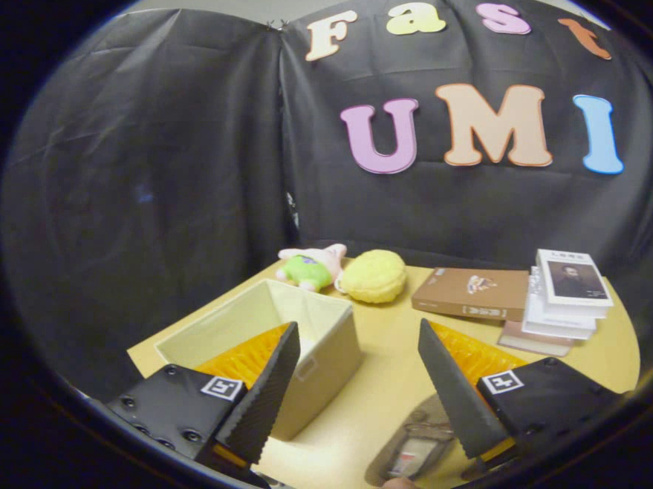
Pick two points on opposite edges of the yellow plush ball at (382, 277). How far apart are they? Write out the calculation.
Actual size ≈ 15.1 cm
Opposite edges: (346, 266), (404, 285)
Size in the image = √((404 − 346)² + (285 − 266)²) = 61 px
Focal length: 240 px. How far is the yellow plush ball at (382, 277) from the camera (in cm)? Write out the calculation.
Distance from the camera = focal length × actual size ÷ size in the image = 240 × 15.1 ÷ 61 = 59.4 cm
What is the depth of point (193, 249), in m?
0.695
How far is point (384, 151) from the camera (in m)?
0.833
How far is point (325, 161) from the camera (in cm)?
96.6
